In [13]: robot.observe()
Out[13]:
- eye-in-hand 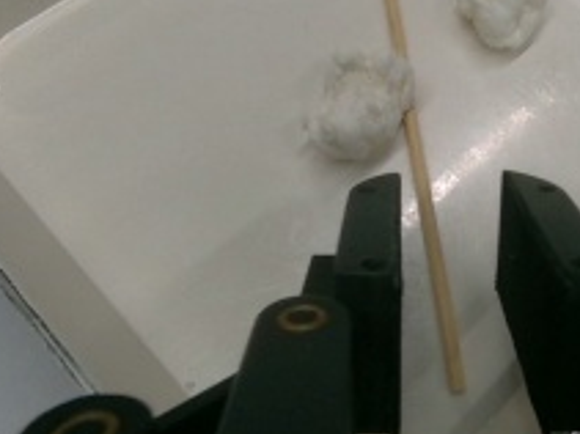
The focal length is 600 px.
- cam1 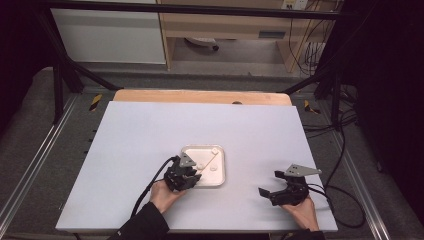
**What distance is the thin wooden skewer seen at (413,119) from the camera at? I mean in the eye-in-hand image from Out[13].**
0.128 m

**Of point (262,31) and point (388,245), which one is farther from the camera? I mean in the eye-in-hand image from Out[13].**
point (262,31)

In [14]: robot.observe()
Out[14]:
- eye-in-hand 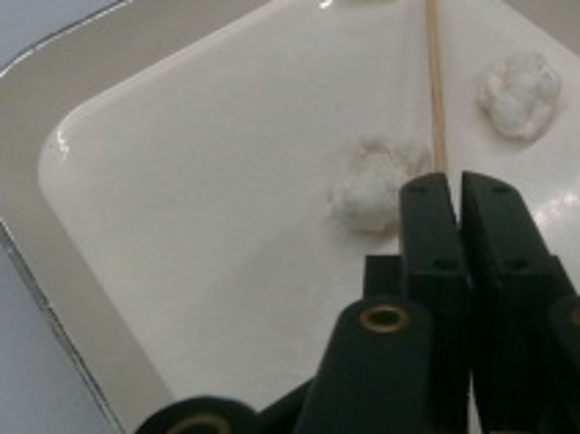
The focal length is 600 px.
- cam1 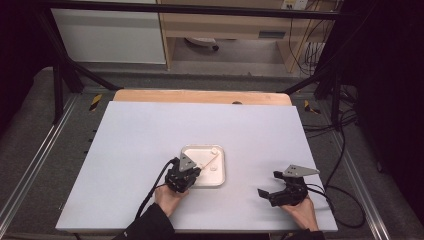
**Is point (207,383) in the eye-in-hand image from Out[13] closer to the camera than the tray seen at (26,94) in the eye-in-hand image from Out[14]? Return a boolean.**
true

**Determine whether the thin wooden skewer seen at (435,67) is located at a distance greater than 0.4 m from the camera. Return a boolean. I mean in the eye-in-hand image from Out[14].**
false

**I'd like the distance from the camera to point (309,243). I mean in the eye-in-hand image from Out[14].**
0.139 m

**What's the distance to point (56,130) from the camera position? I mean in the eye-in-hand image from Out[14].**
0.164 m

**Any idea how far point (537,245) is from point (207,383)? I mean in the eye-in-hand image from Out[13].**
0.067 m

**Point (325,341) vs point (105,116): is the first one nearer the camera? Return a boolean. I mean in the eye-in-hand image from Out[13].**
true

